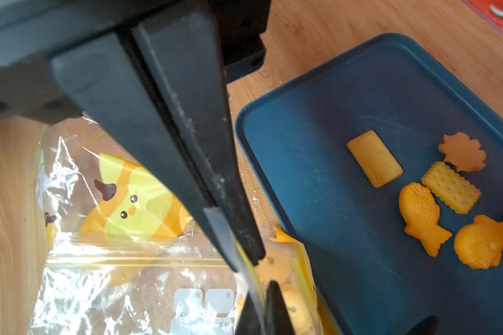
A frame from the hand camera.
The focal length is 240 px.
Query: need to line the fingers up with the dark blue rectangular tray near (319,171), which way, left or right?
Result: It's right for the dark blue rectangular tray.
Query: Measure the gap from the fingertips to the cookies. (in inches)
Result: 9.6 inches in a straight line.
Query: How much more forward travel do the fingers need to be level with the dark blue rectangular tray (inches)?
Result: Roughly 7.0 inches ahead of the tips.
